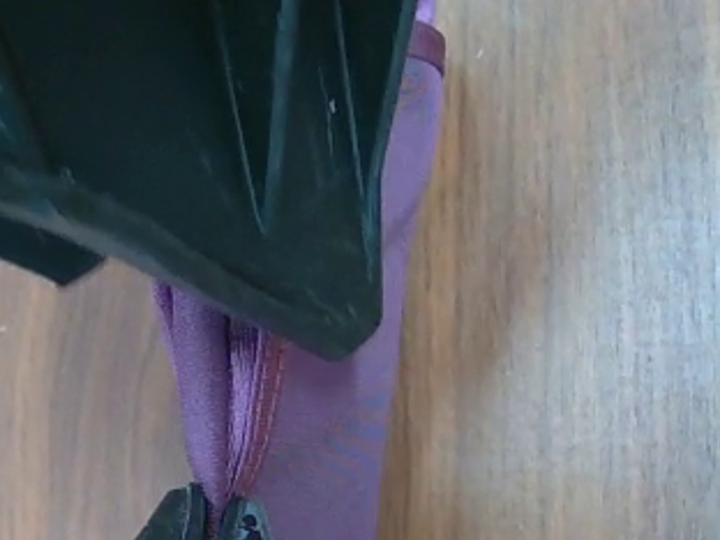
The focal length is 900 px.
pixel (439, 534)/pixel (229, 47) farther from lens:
Pixel (439, 534)
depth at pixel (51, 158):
8.5 cm
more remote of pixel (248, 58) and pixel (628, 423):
Pixel (628, 423)
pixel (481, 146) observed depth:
23.9 cm
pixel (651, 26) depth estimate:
23.4 cm
